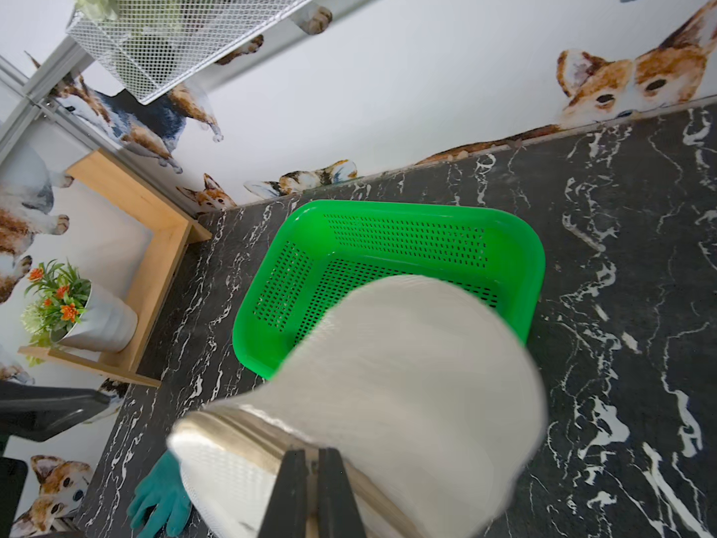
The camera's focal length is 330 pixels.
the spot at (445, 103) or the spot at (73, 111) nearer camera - The spot at (445, 103)
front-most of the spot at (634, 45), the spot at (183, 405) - The spot at (634, 45)
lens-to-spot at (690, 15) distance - 42.6 cm
